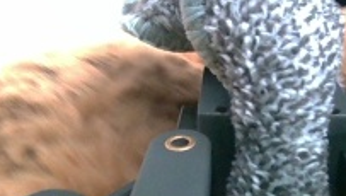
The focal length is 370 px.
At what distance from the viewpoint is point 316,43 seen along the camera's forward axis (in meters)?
0.078

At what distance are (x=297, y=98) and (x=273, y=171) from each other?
1.6 cm

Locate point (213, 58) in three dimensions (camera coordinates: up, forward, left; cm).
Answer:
(0.9, 8.3, -0.9)

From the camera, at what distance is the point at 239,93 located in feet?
0.259

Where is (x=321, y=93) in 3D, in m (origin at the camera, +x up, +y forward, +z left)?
(0.001, 0.076, -0.032)

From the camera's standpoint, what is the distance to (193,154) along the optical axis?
0.244 ft

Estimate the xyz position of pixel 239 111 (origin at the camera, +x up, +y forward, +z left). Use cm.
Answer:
(-0.3, 7.9, -1.4)

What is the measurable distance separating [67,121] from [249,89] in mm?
71

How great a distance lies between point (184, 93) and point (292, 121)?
56 mm

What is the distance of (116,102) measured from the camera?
0.126 m

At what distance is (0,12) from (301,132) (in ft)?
0.926

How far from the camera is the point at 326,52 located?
0.078 metres

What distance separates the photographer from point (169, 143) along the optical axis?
0.080 metres

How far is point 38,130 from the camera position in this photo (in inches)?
5.08

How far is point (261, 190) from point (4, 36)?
0.258 meters

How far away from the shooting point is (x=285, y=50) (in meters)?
0.077

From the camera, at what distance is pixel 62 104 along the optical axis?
0.420ft

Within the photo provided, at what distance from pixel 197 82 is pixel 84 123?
0.127ft
